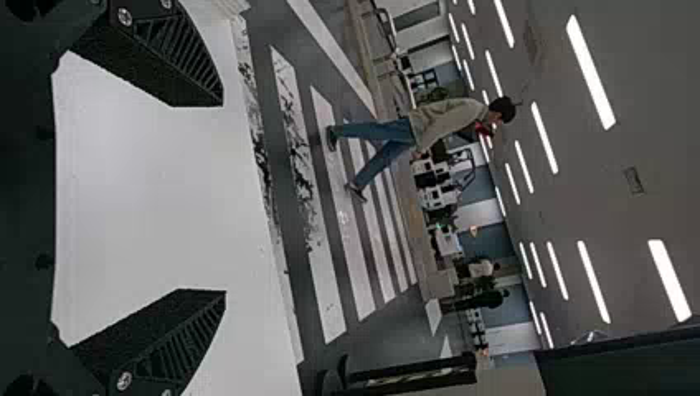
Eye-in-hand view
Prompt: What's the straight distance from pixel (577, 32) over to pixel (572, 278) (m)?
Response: 4.75

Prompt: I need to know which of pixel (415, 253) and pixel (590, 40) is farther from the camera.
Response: pixel (415, 253)

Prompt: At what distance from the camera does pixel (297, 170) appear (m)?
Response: 2.67

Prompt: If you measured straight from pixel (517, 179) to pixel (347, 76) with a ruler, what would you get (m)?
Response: 6.11

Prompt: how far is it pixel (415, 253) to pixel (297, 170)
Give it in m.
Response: 4.43

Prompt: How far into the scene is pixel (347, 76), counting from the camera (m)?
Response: 5.22

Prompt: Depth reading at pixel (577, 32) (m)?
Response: 3.72

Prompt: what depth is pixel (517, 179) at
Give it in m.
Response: 9.33

